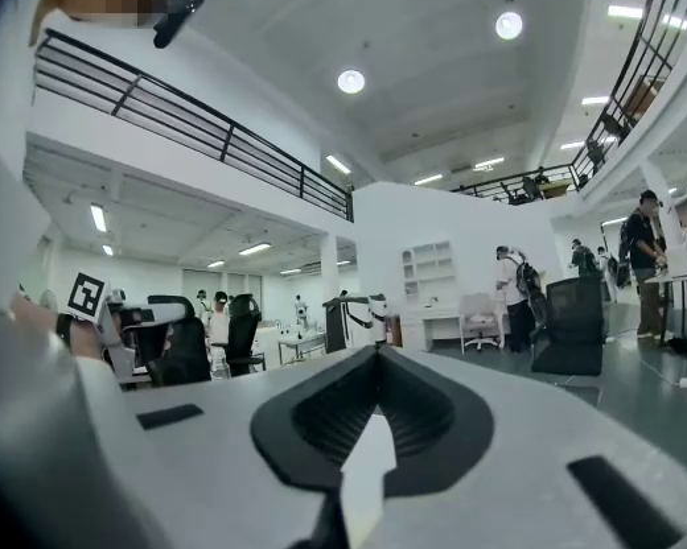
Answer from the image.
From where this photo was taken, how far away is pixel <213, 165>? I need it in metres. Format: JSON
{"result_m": 2.15}
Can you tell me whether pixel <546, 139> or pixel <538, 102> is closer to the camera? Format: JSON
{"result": "pixel <538, 102>"}
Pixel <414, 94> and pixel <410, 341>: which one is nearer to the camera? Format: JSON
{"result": "pixel <410, 341>"}
